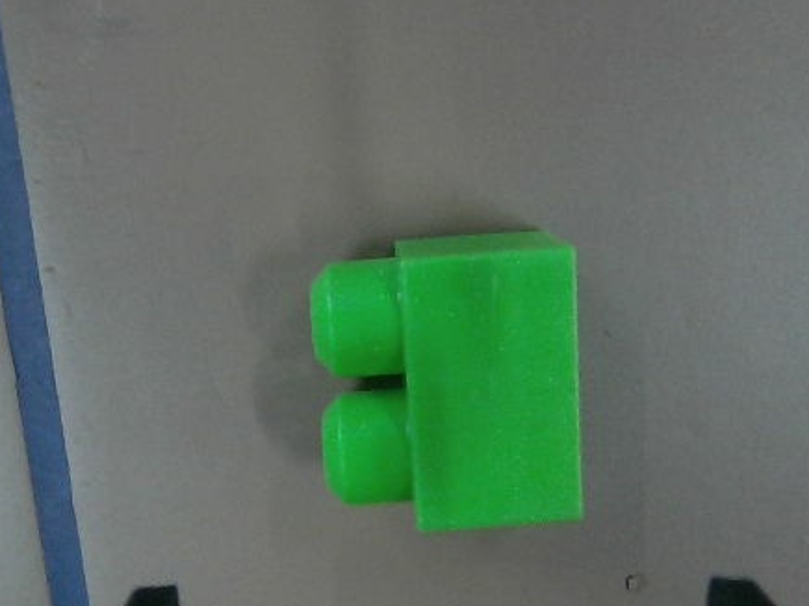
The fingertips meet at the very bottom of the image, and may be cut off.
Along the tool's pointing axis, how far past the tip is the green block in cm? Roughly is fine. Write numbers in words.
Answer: three centimetres
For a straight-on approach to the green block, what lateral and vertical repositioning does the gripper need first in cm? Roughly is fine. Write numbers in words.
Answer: right: one centimetre, up: five centimetres
